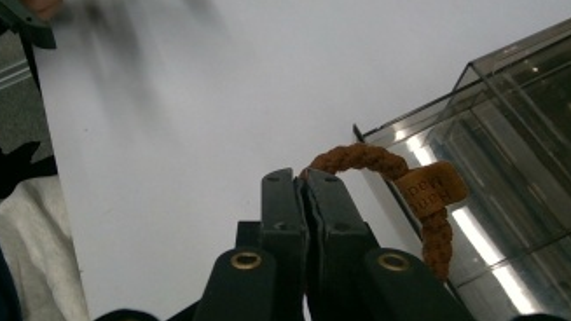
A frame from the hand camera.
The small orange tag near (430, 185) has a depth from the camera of 94 millimeters.
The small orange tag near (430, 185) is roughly 14 millimeters across.
